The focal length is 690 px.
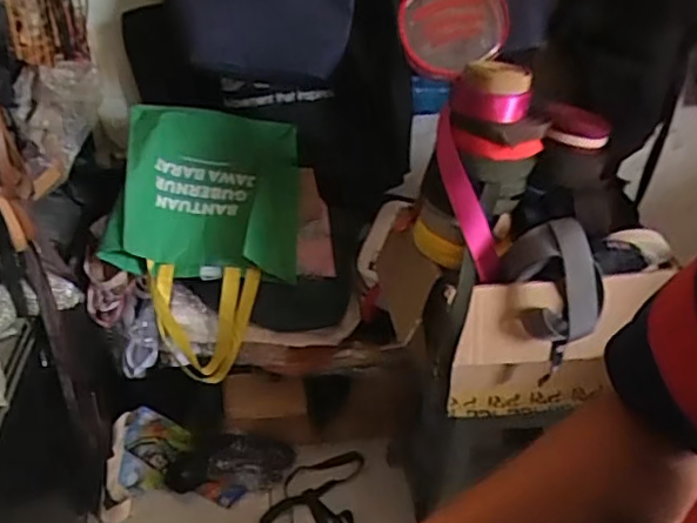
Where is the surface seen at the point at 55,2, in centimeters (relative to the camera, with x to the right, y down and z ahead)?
(-49.8, -44.2, 111.6)

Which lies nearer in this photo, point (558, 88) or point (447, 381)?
point (447, 381)

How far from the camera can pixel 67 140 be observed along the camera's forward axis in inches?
43.85

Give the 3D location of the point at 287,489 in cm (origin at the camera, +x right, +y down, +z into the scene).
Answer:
(-14.5, 53.5, 160.5)

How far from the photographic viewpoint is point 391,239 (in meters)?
1.226

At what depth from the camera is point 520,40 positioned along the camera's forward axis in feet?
4.582

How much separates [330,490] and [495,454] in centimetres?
47.6

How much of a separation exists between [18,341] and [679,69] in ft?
4.739

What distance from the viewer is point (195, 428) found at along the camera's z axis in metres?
1.661

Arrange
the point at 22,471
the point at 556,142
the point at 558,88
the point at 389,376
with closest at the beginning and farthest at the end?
the point at 556,142 → the point at 22,471 → the point at 558,88 → the point at 389,376

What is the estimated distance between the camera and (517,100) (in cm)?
104.0

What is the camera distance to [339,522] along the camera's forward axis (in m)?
1.540

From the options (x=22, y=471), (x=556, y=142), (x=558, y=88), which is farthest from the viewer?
(x=558, y=88)

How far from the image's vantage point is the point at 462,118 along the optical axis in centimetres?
103.6

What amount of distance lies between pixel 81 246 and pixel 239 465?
0.661 m

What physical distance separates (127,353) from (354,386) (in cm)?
52.9

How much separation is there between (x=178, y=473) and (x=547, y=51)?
1.239 metres

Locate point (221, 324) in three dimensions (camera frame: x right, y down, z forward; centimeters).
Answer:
(-26.1, 13.0, 138.7)

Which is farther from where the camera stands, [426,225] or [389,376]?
[389,376]

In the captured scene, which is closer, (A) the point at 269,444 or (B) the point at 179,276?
(B) the point at 179,276

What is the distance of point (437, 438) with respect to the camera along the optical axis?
115.6 cm

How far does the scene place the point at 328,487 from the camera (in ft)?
5.364

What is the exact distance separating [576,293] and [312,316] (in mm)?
604
